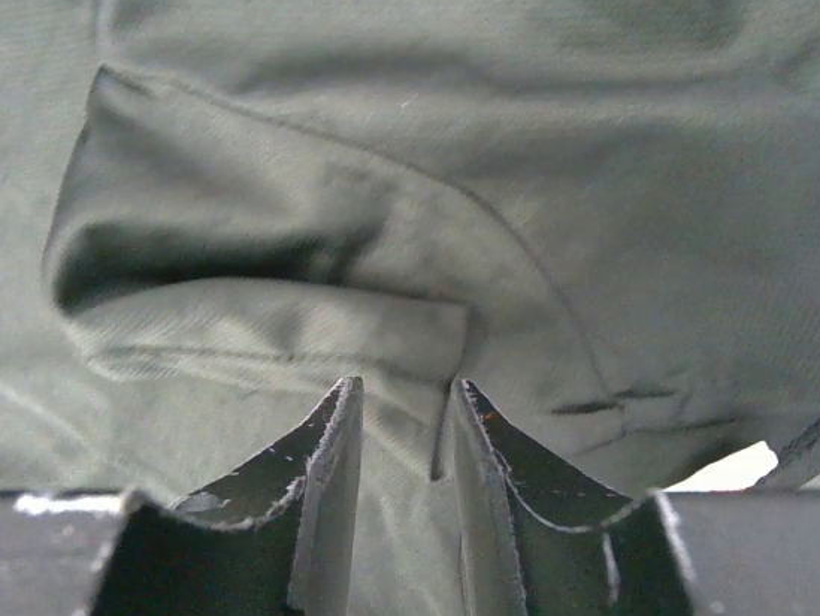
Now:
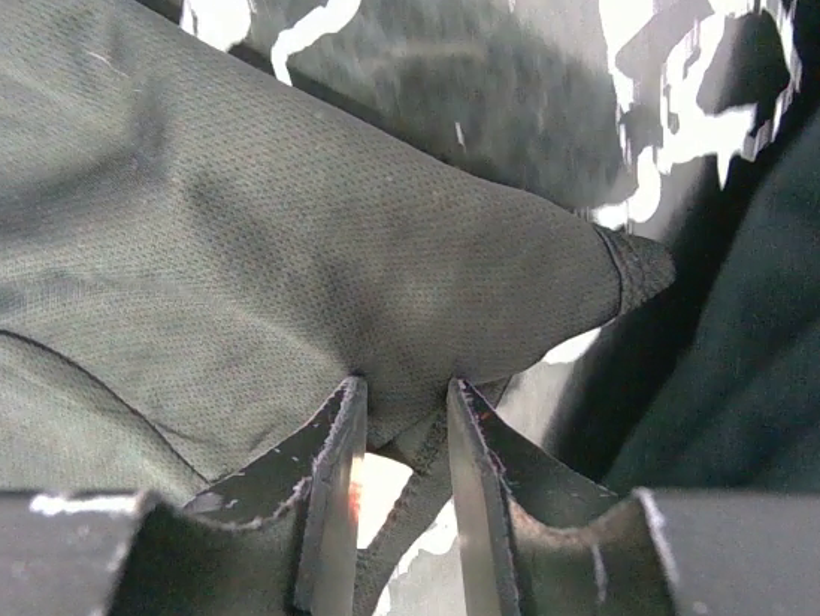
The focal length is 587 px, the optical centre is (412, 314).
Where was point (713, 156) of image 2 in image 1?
out of view
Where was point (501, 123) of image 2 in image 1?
out of view
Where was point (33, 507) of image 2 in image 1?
on the gripper
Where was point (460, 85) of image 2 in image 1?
out of view
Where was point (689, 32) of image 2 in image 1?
out of view
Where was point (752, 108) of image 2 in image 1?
out of view
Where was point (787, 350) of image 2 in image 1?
out of view
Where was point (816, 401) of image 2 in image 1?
out of view
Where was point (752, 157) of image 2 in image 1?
out of view
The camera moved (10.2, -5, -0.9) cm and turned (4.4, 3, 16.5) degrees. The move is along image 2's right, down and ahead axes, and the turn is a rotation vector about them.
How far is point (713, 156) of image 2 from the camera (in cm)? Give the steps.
In image 1: out of view, so can't triangulate
Estimated depth ≈ 13.3 cm
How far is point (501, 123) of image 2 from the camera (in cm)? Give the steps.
In image 1: out of view, so can't triangulate
Estimated depth ≈ 13.1 cm
